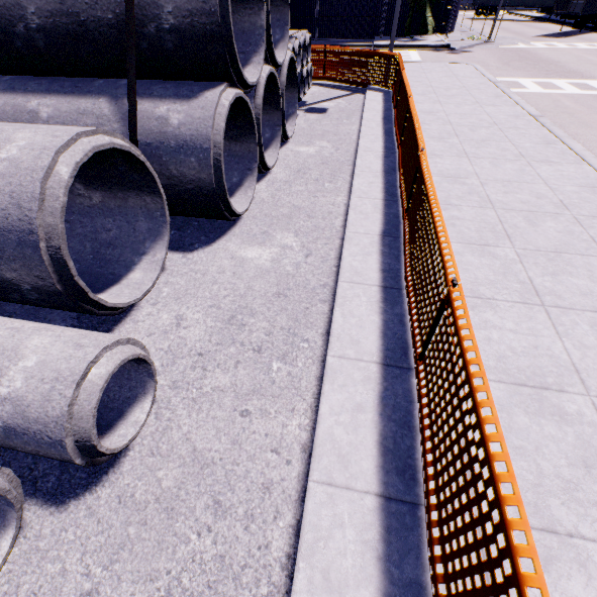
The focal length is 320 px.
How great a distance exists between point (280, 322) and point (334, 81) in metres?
14.2

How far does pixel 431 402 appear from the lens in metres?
2.79

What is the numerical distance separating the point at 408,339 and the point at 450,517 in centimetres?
182

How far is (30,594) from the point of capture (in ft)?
6.92

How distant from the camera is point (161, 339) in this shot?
376cm

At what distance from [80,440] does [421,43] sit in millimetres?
30250

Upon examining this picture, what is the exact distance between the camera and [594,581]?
6.97 ft

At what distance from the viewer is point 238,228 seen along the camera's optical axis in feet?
18.3

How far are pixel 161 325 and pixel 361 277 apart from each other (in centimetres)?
265

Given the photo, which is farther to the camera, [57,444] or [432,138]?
[432,138]

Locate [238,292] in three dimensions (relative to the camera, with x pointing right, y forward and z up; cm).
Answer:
(-82, 438, 8)

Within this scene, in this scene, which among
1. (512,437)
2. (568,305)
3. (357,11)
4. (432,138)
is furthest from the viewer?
(357,11)

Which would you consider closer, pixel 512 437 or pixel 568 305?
pixel 512 437

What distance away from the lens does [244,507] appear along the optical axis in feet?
8.26

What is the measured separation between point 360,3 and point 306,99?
21096 mm

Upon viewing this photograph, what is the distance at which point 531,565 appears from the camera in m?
2.18

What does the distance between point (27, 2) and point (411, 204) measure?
618 cm

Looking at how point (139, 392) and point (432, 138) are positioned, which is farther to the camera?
point (432, 138)

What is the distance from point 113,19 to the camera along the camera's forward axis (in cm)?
447

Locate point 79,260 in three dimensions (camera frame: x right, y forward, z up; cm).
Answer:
(-325, 472, 56)

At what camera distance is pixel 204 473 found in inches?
106

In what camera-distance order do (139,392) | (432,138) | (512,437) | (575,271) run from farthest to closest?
(432,138), (575,271), (139,392), (512,437)

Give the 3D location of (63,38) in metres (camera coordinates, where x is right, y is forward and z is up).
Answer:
(-3.47, 4.76, 3.81)
